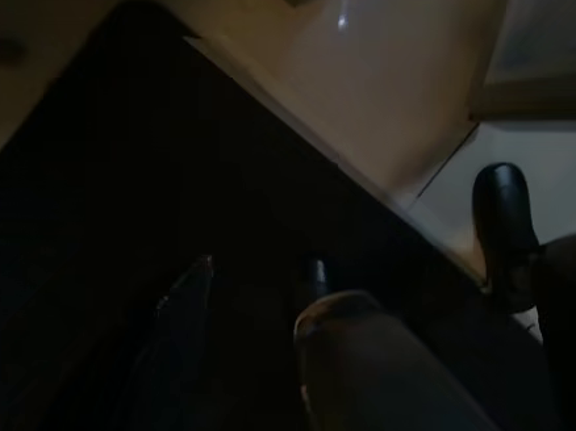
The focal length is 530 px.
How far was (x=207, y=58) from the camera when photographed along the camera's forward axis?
614 millimetres

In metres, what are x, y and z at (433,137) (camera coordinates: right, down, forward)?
(0.178, -0.096, 0.630)

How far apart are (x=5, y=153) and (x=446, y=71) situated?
0.525 meters

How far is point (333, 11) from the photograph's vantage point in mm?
611

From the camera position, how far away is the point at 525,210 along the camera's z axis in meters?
0.618

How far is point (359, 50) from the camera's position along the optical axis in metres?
0.618

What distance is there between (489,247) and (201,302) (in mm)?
583

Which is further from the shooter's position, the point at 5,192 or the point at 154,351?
the point at 5,192

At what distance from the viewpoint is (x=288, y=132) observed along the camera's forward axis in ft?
2.036

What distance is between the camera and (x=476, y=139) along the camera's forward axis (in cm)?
63.3

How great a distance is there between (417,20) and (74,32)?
39.3 cm

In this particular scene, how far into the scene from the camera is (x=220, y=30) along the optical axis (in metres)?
0.615

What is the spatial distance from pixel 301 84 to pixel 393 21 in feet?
0.433

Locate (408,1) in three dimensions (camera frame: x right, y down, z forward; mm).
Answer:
(142, -252, 610)

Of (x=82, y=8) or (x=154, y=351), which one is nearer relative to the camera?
(x=154, y=351)

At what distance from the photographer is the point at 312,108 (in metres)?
0.625

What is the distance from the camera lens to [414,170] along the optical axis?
2.078ft

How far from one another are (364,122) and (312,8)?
0.145 meters

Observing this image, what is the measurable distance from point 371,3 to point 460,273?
1.127 ft

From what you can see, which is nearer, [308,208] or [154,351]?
[154,351]

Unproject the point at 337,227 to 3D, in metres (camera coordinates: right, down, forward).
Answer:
(0.060, 0.015, 0.625)
